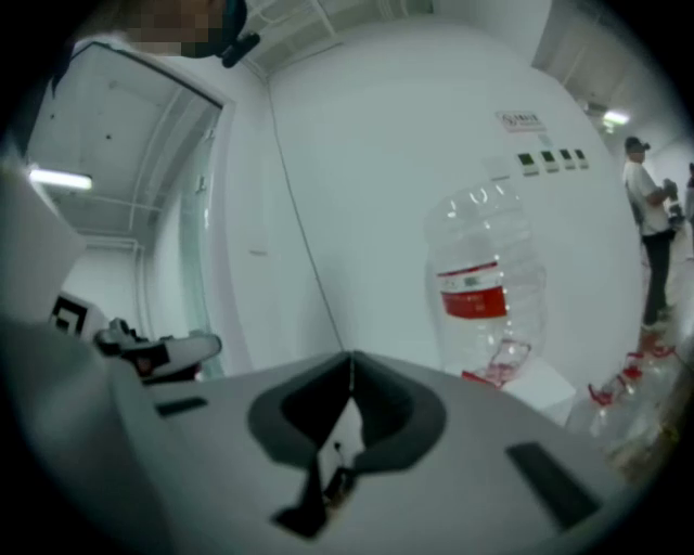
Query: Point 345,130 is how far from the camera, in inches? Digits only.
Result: 22.0
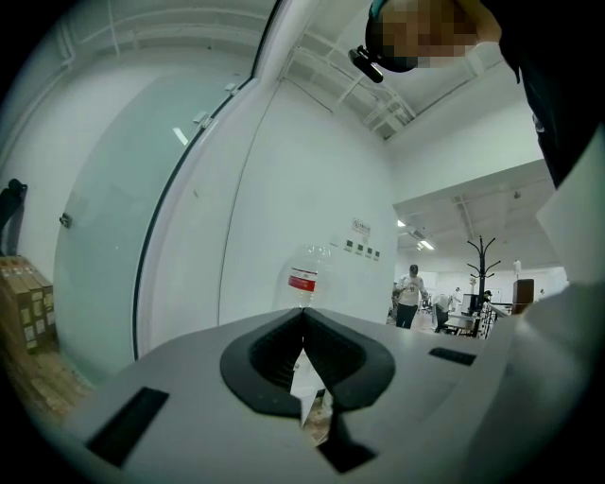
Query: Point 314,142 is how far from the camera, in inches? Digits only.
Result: 41.6
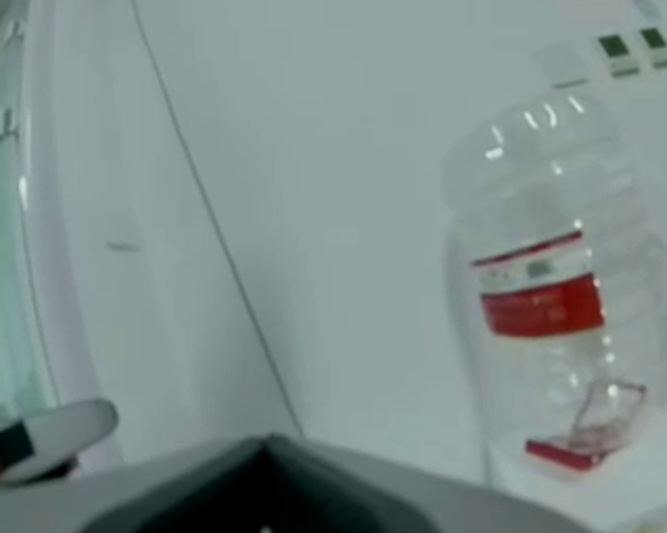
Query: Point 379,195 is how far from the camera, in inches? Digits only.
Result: 21.9
